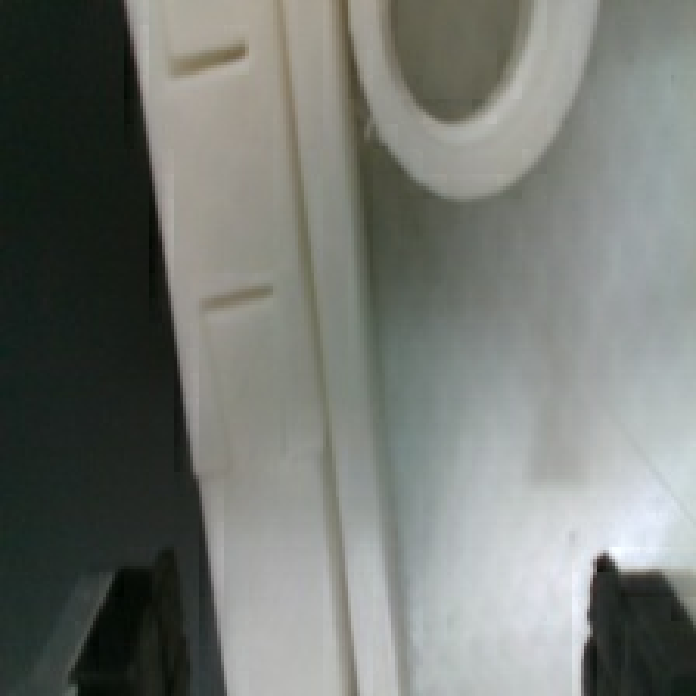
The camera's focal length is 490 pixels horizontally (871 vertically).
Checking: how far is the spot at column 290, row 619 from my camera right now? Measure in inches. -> Roughly 3.3 inches from the viewpoint.
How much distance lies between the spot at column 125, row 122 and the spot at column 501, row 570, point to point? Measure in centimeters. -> Roughly 9.4 centimeters.
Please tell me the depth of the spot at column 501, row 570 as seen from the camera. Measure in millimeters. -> It's about 105 millimeters away.
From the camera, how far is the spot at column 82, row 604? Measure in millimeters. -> It's about 75 millimeters away.
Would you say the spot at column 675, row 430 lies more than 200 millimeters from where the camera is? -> No
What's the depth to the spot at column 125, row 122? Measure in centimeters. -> Around 9.9 centimeters.
